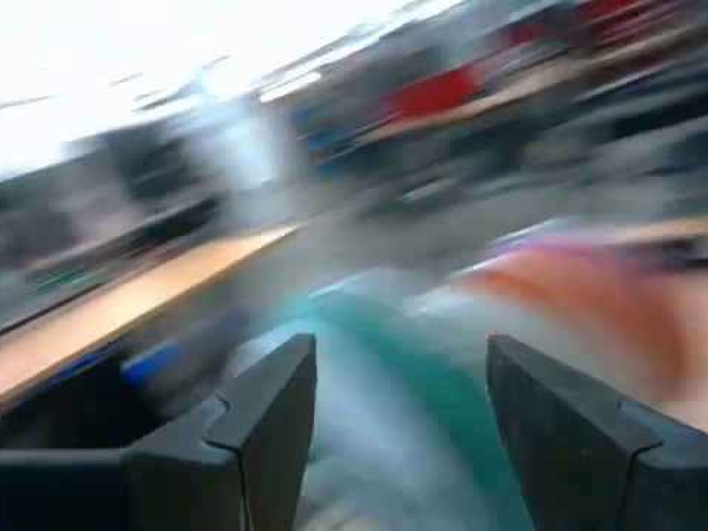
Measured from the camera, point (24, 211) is 8 feet away.
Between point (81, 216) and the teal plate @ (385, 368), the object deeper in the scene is point (81, 216).
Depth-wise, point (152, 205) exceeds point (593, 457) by 9 feet.
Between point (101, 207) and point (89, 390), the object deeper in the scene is point (101, 207).
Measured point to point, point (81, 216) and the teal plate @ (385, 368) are 9 feet apart.
